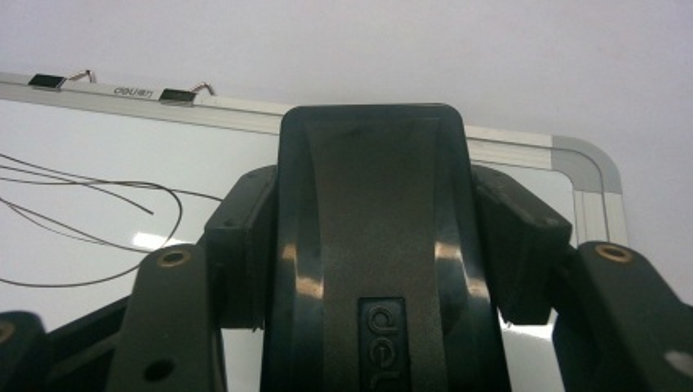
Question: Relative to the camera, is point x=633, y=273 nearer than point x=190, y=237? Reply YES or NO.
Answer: YES.

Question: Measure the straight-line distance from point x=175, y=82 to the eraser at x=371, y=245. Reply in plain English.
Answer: Around 179 millimeters, point to point.

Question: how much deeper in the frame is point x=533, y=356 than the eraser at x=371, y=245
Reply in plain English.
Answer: The gap is 42 millimeters.

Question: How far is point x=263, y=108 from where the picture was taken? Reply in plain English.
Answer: 172 millimeters, roughly.

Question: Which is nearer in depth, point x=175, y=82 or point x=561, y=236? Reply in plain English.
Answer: That would be point x=561, y=236.

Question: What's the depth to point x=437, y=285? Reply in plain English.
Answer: 73 millimeters.

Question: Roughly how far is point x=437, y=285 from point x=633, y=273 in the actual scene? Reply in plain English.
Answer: Somewhere around 34 millimeters.

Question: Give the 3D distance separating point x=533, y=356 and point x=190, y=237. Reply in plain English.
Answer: Looks like 135 millimeters.

